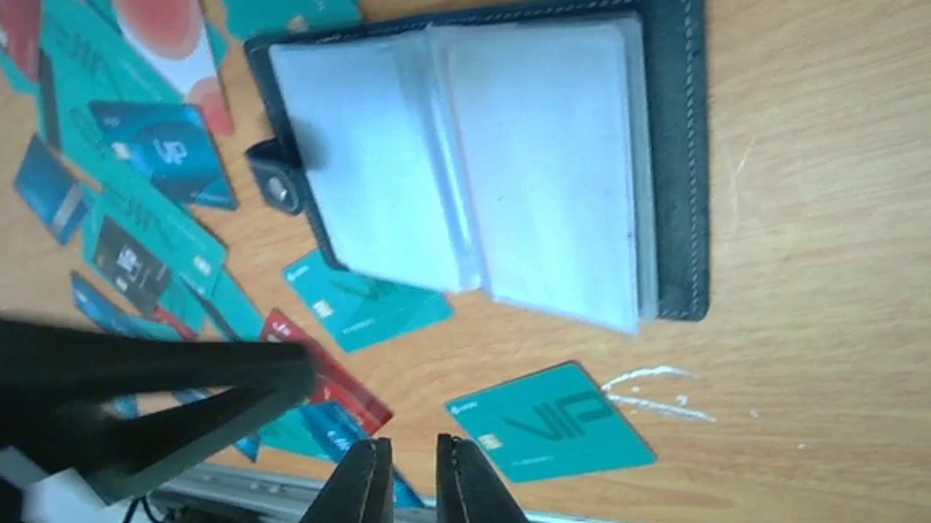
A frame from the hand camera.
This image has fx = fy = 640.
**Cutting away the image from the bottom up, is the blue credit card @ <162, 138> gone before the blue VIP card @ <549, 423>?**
no

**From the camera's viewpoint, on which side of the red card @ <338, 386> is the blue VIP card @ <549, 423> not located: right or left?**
left

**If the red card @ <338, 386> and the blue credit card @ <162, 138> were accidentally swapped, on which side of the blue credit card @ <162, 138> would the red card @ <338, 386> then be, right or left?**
left

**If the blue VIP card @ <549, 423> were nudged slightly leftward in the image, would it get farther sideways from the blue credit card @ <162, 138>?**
no

